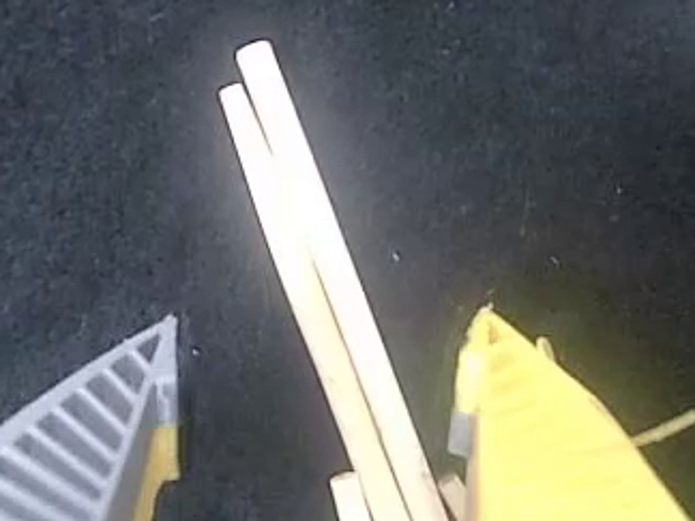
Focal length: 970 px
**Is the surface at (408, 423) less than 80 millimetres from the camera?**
nope

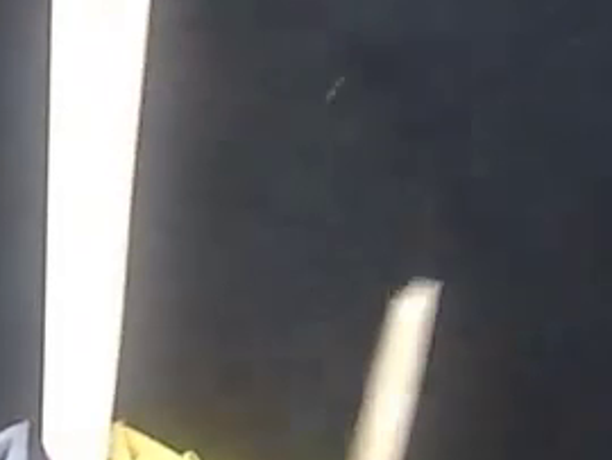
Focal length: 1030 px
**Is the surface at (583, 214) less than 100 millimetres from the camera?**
nope

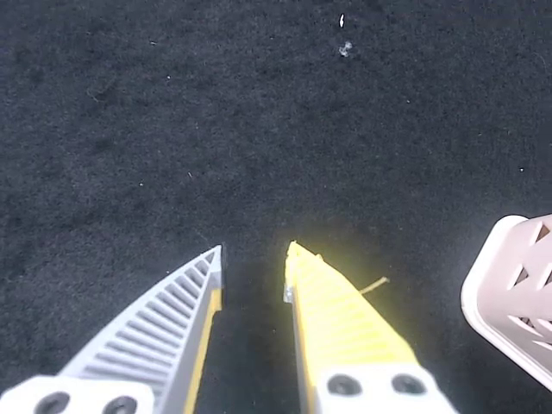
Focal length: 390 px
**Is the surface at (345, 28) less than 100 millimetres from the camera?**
nope

